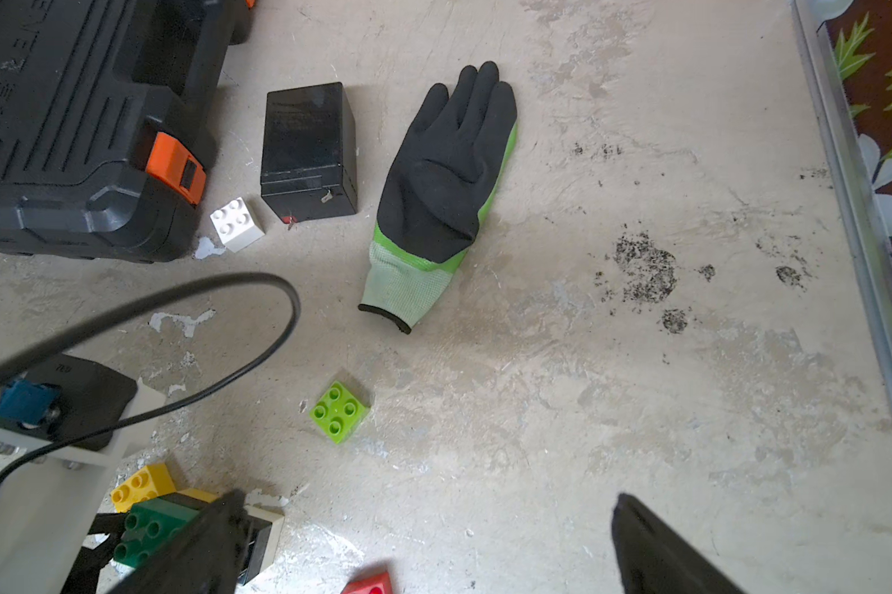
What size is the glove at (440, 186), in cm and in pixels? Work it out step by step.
True size ≈ 24.2 cm
Edge pixels: (381, 315), (496, 66)
Apparent size = √((496 - 381)² + (315 - 66)²) = 274 px
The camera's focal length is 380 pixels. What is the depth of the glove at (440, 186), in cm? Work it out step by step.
Depth = focal length · true size / apparent size = 380 · 24.2 / 274 = 33.6 cm
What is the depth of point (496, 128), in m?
0.336
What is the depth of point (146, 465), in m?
0.289
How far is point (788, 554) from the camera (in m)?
0.252
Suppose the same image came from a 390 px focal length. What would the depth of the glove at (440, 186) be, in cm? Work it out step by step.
Depth = focal length · true size / apparent size = 390 · 24.2 / 274 = 34.4 cm
